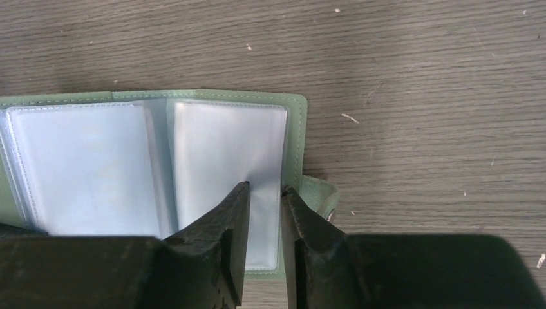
Of the spot at pixel 522,19 and the spot at pixel 56,32, the one nearer the lens is the spot at pixel 522,19.
Relative to the camera, the spot at pixel 210,144 sits at a depth of 14 cm.
The spot at pixel 103,190 is at a depth of 14 cm.
The spot at pixel 468,108 is at a depth of 13 cm.
From the lens, the spot at pixel 269,196 is about 15 cm away.
